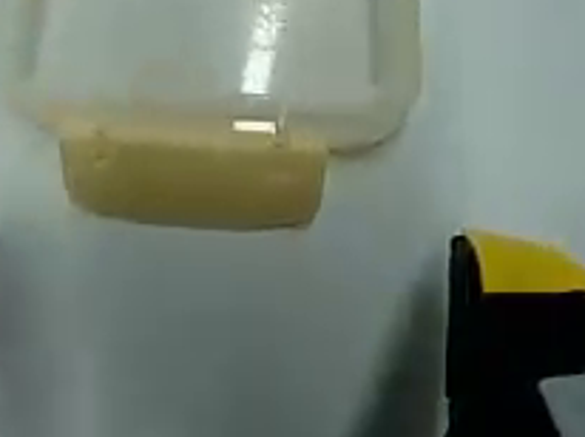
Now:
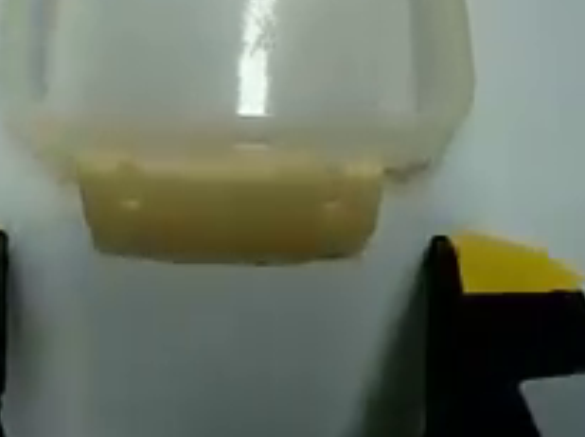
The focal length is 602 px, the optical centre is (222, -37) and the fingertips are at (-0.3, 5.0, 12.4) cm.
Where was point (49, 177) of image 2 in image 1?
[41, 148]
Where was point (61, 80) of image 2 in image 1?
[49, 60]
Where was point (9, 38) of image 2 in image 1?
[5, 22]
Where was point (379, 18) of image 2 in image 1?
[342, 13]
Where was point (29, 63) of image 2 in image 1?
[21, 45]
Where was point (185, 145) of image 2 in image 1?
[165, 121]
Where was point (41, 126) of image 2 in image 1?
[30, 101]
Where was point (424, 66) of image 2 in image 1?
[379, 57]
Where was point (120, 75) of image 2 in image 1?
[107, 56]
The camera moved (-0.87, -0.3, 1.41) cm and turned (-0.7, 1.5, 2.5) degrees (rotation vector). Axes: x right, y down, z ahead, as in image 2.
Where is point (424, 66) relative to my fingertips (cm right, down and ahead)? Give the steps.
Same point in image 1: (379, 57)
Lens distortion: too large to triangulate
Depth by eye: about 13.9 cm
Right of the camera: about 4.9 cm
Down from the camera: about 2.5 cm
Offset = (right, down, depth) - fingertips = (4.9, 2.5, 13.9) - (-0.3, 5.0, 12.4) = (5.2, -2.5, 1.5) cm
Between the fingers? no
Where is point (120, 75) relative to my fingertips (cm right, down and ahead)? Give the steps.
Same point in image 1: (107, 56)
Lens distortion: small
Corrected for the turn = (107, 56) rotated by (0.7, -1.5, -2.5) degrees = (95, 54)
Disparity in x = 95 - 120 = -25 px
Pixels from centre = 95 - 222 = -127 px
Depth = (focal length * move right - pixels from centre * move ahead) / disparity = (602 * (-0.87) - (-127) * 1.41) / (-25) = (-523.74 - (-179.07)) / (-25) = -344.67 / (-25) = 13.8 cm
Right of the camera = (x - centre x) * depth / focal length = (120 - 222) * 13.8 / 602 = -2.3 cm
Down from the camera = (y - centre y) * depth / focal length = (75 - (-37)) * 13.8 / 602 = 2.6 cm
Offset = (right, down, depth) - fingertips = (-2.3, 2.6, 13.8) - (-0.3, 5.0, 12.4) = (-2.0, -2.4, 1.4) cm
Between the fingers? no
